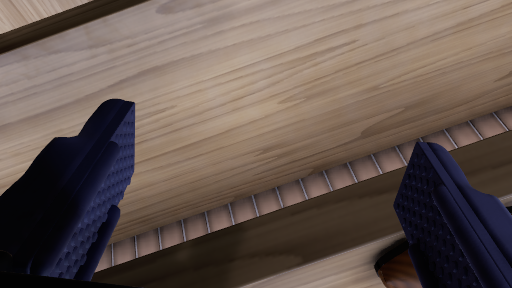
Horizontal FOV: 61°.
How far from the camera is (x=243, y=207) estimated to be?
33.59 inches

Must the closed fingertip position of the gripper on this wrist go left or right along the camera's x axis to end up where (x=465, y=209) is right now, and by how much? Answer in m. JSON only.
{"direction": "right", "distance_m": 0.050}

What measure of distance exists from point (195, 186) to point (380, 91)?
36.3 centimetres

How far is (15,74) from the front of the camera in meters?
0.53

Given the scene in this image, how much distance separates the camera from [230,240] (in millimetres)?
297

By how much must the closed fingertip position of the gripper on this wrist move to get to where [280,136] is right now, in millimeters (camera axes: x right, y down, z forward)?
(36, -17, 591)

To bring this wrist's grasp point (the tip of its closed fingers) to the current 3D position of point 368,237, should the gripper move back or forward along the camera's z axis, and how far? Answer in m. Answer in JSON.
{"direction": "forward", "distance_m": 0.123}

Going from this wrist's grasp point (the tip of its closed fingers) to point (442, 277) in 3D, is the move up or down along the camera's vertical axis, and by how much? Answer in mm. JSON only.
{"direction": "down", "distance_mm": 32}

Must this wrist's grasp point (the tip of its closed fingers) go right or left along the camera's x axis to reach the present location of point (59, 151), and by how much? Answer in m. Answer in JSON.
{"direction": "left", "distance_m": 0.055}

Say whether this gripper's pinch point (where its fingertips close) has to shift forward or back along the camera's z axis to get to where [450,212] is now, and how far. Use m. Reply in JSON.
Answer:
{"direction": "back", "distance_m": 0.038}

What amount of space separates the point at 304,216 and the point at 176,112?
39.3cm

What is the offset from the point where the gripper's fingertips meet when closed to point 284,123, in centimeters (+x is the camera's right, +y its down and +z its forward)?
(4.2, -3.8, 56.9)

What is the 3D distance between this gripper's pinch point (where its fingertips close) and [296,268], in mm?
145

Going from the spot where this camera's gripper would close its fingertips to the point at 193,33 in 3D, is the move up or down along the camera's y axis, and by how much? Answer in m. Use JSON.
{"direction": "up", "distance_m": 0.144}

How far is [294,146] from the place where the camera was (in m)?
0.78

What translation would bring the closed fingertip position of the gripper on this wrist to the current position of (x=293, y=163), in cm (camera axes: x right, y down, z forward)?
(6.4, 3.2, 66.0)

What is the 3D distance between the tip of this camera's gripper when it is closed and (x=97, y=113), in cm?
5.9

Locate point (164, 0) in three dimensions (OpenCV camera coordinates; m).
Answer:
(-0.106, -0.167, 0.508)

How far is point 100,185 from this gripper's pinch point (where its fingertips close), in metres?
0.06

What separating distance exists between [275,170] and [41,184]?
2.377 feet
